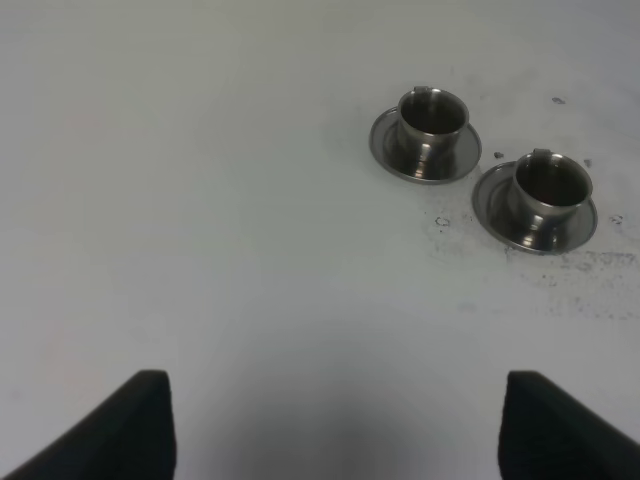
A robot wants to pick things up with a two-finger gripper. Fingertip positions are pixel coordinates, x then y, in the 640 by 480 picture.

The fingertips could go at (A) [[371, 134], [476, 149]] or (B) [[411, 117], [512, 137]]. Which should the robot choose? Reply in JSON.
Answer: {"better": "A", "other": "finger_hits_object"}

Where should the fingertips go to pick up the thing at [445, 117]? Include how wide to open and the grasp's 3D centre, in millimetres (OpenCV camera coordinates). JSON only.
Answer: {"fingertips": [[374, 133], [472, 155]], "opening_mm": 83, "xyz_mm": [82, -84, 510]}

